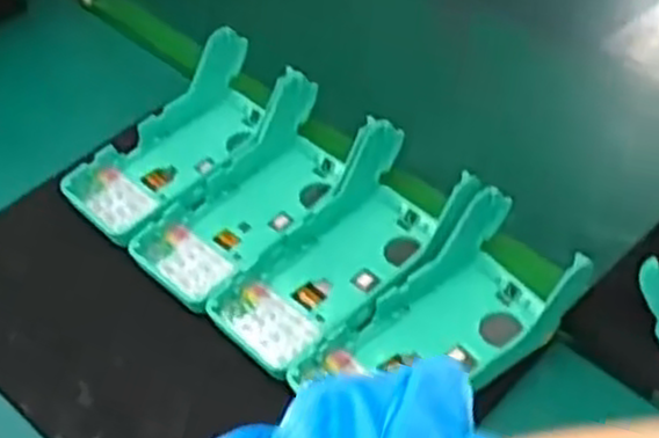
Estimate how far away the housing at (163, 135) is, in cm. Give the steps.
Edge pixels: (72, 205), (246, 40)
True size: about 17.1 cm
Apparent size = sqrt((246 - 72)^2 + (205 - 40)^2) = 240 px
Focal length: about 870 px
Distance from the camera = focal length * true size / apparent size = 870 * 17.1 / 240 = 62.0 cm
